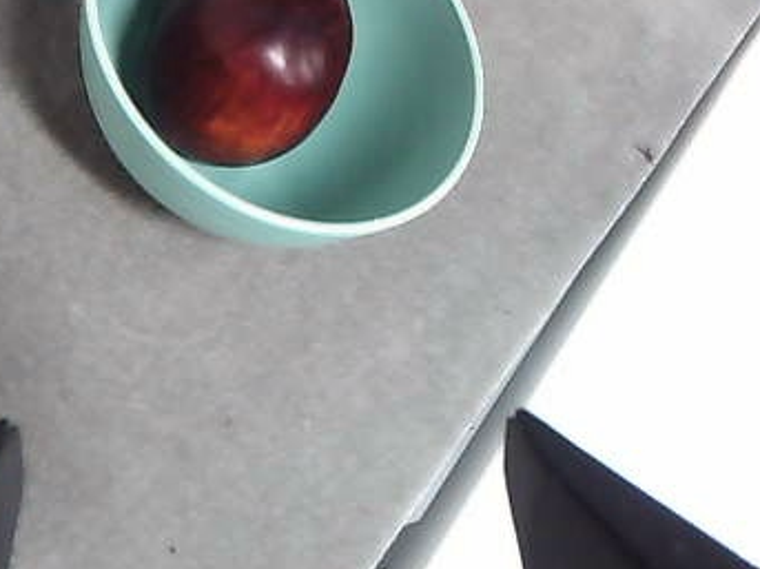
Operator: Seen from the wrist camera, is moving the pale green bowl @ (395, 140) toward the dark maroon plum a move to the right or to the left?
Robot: Left.
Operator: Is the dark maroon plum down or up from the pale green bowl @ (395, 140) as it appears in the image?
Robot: Up.
